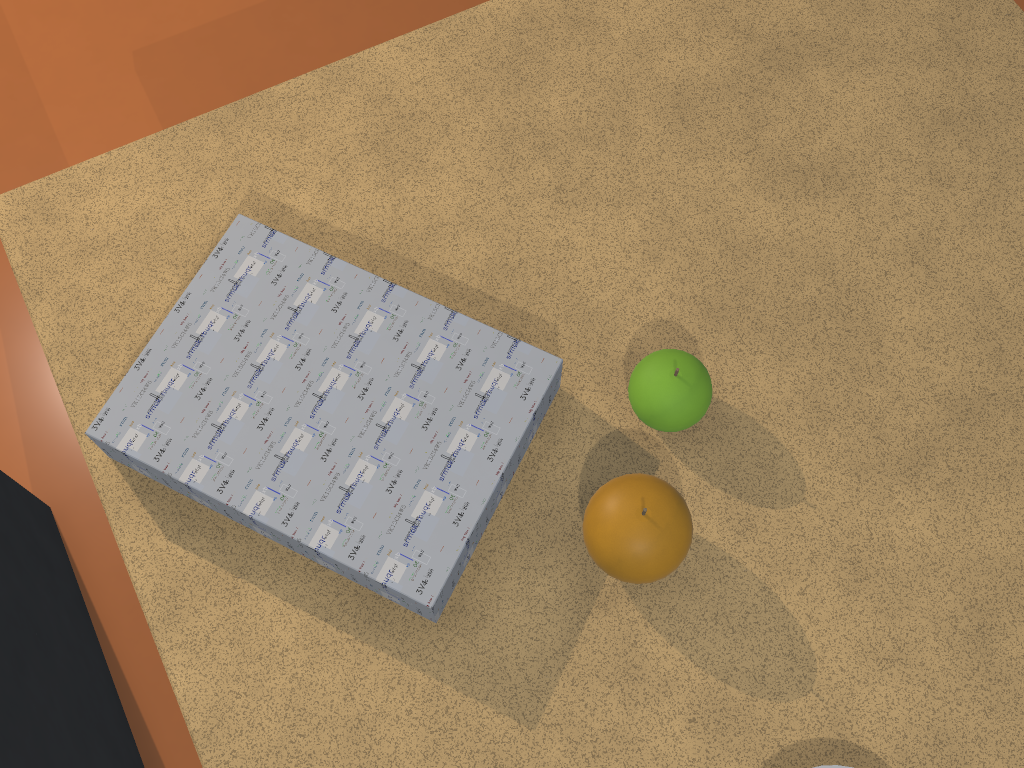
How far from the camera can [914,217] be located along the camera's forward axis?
3.041 feet

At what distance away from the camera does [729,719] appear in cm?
76.0

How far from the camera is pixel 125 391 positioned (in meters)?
0.80

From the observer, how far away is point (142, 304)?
889 mm

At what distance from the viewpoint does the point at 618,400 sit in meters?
0.86

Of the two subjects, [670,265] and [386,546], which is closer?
[386,546]

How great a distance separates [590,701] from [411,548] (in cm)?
16.9

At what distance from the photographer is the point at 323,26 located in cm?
182.9

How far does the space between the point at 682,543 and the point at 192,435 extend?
36.3 cm

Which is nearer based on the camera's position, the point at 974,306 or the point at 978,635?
the point at 978,635

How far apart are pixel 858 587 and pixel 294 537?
416mm

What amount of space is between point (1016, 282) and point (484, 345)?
0.46 m

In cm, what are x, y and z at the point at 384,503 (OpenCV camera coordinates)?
(-9.1, 8.5, 76.6)

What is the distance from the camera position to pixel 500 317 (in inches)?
34.88

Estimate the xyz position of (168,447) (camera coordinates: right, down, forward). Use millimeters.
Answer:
(-251, 46, 782)

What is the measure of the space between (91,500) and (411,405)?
0.88m

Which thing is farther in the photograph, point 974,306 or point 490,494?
point 974,306

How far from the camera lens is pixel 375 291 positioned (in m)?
0.83

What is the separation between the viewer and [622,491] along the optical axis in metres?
0.76

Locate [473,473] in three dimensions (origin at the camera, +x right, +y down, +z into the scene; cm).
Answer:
(-2.8, 6.5, 77.5)

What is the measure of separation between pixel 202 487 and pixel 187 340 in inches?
4.72
